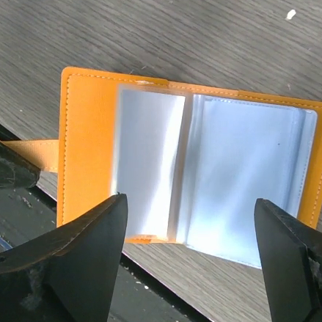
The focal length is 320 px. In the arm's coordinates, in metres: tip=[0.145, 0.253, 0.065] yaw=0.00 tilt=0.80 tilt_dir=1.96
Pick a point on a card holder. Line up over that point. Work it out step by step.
Card holder: at (248, 161)
Spot straight below the gripper: (208, 191)
Offset right in the picture ≈ 0.022 m
Offset up in the picture ≈ 0.018 m
Picture right, in the arm's axes = (cos(yaw), sin(yaw)) = (cos(0.00), sin(0.00)) = (1.000, 0.000)
Picture up, in the arm's axes = (-sin(yaw), cos(yaw)) = (0.000, 1.000)
Move = offset right × picture right + offset up × picture up = 0.022 × (1.000, 0.000) + 0.018 × (0.000, 1.000) = (0.022, 0.018) m
New position = tip + move = (0.145, 0.253) + (0.022, 0.018) = (0.167, 0.271) m
Length of the move = √(0.022² + 0.018²) = 0.028 m
Lined up to begin with (within 0.02 m)? 0.028 ≥ 0.02, so no
